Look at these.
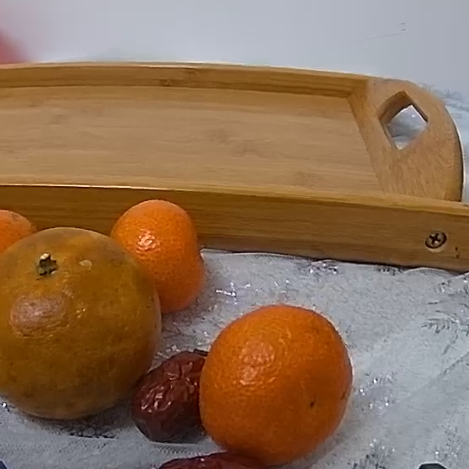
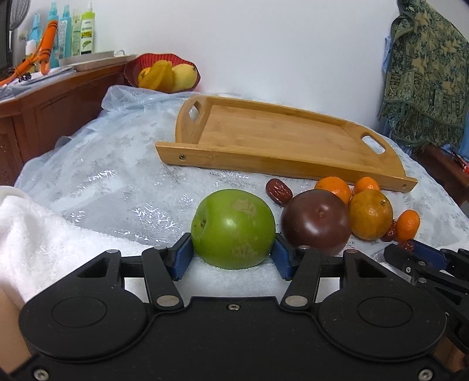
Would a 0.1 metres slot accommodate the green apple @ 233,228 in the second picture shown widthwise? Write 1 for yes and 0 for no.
1
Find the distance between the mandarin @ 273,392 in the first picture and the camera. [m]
0.143 metres
